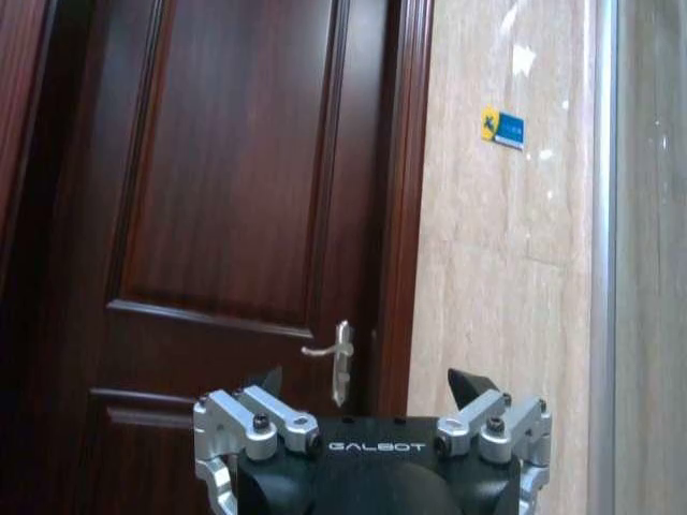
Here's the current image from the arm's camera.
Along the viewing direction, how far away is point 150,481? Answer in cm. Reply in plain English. 71.5 centimeters, roughly.
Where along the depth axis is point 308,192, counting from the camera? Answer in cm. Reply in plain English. Its depth is about 84.2 centimeters.
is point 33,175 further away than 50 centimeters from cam Yes.
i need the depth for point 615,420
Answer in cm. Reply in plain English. Around 81.6 centimeters.
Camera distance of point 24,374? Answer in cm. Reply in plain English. Estimated at 67.1 centimeters.
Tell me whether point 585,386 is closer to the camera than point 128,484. No.
